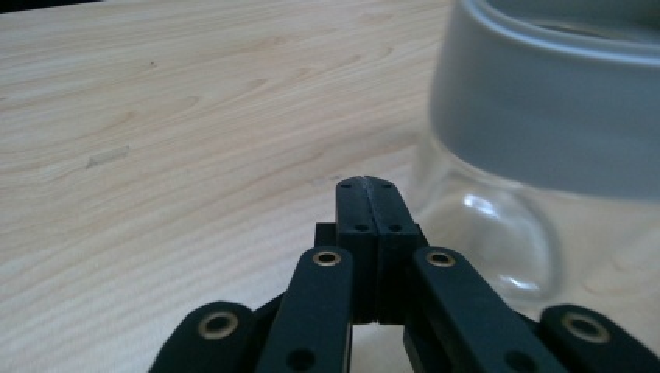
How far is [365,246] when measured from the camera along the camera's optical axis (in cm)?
8.4

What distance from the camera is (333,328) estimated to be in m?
0.05

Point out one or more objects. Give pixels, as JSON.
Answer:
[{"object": "glass jar", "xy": [498, 226]}]

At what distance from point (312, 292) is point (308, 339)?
12 millimetres

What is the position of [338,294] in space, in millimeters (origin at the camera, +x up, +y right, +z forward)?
(-20, 2, 63)

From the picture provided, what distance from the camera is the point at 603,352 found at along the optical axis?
50mm

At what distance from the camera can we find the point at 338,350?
50 millimetres

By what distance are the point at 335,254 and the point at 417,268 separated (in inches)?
0.71

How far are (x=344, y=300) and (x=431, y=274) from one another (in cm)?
2.0

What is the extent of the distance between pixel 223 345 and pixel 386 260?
44 mm

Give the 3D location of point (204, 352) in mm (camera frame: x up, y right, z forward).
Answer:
(-25, -19, 51)

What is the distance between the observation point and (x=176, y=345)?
0.05 metres

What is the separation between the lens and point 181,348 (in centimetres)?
5.2

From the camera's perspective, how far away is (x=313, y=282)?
0.07 metres

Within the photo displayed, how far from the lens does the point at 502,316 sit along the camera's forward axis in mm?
56
